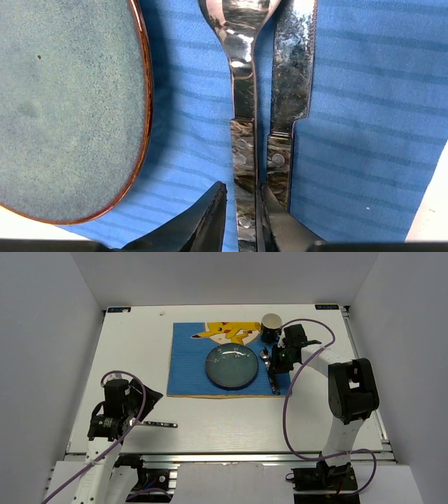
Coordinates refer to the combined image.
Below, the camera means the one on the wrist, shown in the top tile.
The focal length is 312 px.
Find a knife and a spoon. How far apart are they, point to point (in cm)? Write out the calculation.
Knife: at (291, 64), depth: about 13.2 cm
Spoon: at (244, 79), depth: about 13.4 cm
Gap across the image: about 2.1 cm
Depth gap = 13.4 - 13.2 = 0.2 cm
Distance = sqrt(gap across the image^2 + depth gap^2) = sqrt(2.1^2 + 0.2^2) = 2.1 cm
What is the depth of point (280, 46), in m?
0.131
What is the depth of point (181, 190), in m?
0.182
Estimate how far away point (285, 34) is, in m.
0.128
